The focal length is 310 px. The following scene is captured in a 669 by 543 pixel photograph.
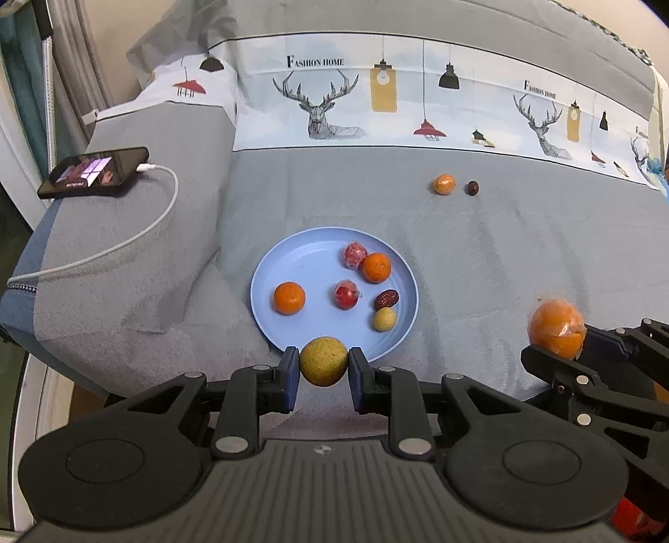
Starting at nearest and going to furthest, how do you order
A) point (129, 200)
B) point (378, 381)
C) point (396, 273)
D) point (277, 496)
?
point (277, 496) → point (378, 381) → point (129, 200) → point (396, 273)

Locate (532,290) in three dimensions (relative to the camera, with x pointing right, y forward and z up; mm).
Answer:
(304, 386, -17)

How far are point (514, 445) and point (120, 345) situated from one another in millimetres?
257

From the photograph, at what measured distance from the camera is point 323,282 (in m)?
0.391

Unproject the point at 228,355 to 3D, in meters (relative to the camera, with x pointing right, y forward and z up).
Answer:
(-0.094, 0.282, -0.073)

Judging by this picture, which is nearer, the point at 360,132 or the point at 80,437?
the point at 80,437

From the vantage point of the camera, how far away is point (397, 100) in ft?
2.040

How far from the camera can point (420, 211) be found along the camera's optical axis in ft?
1.579

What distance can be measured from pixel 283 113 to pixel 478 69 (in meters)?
0.496

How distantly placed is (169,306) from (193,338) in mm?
38

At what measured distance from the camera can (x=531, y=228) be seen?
0.462 m

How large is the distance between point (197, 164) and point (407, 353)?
1.152 ft

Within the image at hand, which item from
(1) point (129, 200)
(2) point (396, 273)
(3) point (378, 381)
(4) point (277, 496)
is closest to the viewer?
(4) point (277, 496)

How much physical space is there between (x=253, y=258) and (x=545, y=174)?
66.6 centimetres

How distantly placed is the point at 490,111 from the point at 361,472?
0.844 meters

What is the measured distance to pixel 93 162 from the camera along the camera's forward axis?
284 mm

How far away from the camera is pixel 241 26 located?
18.91 inches

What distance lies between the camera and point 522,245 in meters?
0.438

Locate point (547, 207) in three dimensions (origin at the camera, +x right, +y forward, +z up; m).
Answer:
(0.441, 0.496, 0.143)

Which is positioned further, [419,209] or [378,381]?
[419,209]

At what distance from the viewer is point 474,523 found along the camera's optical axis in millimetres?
35

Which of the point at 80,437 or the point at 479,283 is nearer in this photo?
the point at 80,437

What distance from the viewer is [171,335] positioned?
0.841ft
